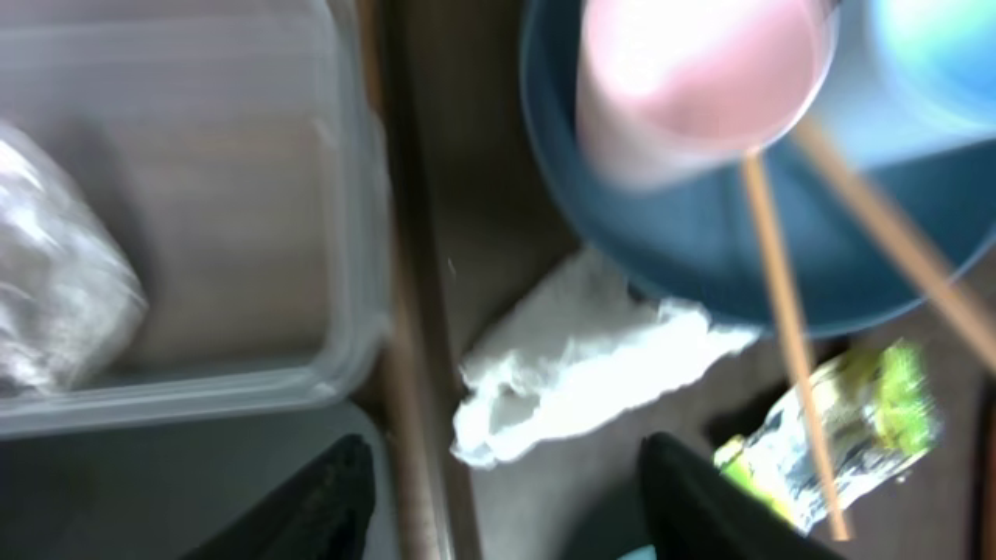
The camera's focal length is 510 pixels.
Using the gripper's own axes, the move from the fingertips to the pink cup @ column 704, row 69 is 6.8 cm to the right, 6.2 cm up and 10.9 cm forward.
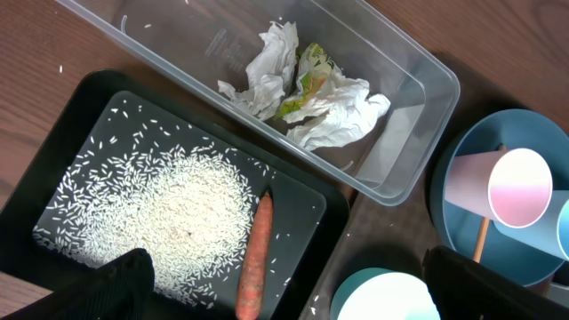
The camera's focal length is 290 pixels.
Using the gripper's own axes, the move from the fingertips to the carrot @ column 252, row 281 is 3.3 cm to the left, 16.0 cm down and 13.2 cm forward.
